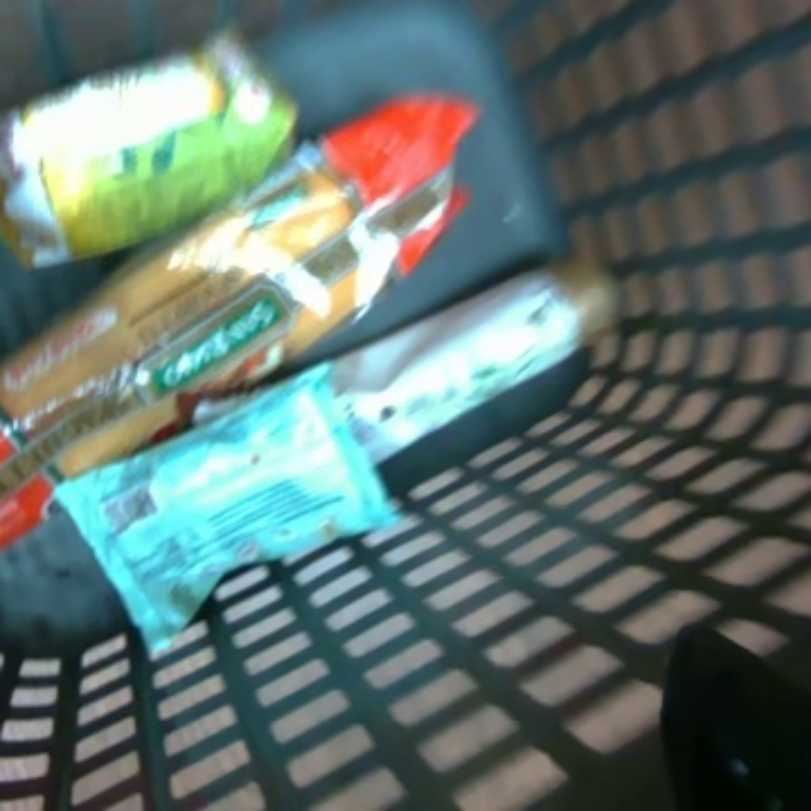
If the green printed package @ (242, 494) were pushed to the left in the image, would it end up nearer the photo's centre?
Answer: no
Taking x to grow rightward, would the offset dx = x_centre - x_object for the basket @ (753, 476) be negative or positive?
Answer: negative
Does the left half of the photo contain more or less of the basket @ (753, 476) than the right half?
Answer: less
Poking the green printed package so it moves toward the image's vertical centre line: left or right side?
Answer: left
